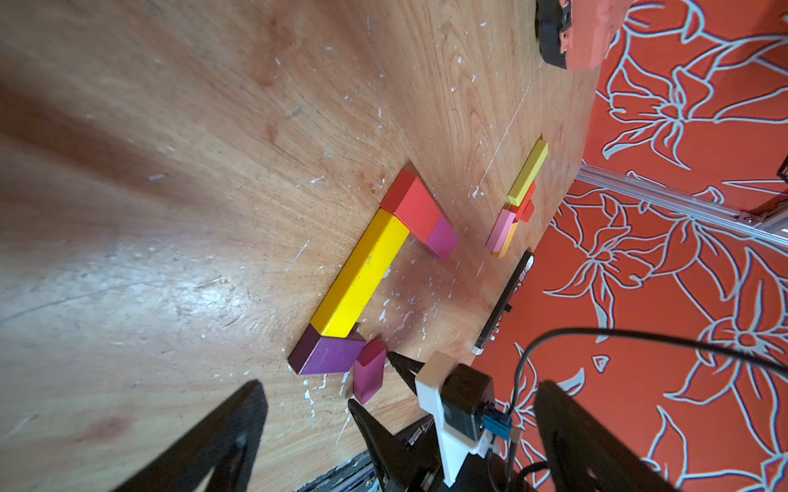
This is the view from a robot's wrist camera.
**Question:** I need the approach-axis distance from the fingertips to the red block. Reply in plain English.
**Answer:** 12.9 cm or so.

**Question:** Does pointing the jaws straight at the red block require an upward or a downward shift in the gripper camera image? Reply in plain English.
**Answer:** Up, in the camera frame.

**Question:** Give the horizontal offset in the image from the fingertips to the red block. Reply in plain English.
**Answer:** For the red block: 1.3 cm to the right.

